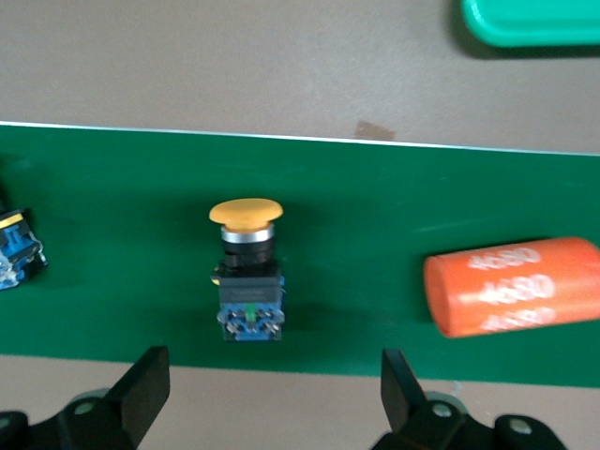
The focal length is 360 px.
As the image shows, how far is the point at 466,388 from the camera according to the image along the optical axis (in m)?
0.314

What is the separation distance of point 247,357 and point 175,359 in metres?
0.046

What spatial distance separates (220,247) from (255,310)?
4.5 centimetres

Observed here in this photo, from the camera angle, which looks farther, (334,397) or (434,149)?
(334,397)

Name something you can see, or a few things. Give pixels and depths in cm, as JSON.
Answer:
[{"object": "conveyor belt", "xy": [374, 206], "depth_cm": 21.0}, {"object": "orange cylinder", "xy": [514, 284], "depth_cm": 18.9}]

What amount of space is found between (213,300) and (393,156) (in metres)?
0.137

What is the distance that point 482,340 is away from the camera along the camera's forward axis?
226mm

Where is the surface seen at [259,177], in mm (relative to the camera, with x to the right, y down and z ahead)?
(-25, -28, 207)

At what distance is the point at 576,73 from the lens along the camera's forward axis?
257 mm

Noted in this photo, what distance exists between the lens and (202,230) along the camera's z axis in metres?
0.214

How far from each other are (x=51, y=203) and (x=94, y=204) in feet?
0.085

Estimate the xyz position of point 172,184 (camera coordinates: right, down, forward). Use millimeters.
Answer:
(-75, -24, 208)

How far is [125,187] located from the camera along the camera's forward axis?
0.209 meters

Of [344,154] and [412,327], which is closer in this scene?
[344,154]

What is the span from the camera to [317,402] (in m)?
0.319

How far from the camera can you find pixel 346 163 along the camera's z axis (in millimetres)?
205

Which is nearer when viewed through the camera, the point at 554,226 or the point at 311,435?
the point at 554,226

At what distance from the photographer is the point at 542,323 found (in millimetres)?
196
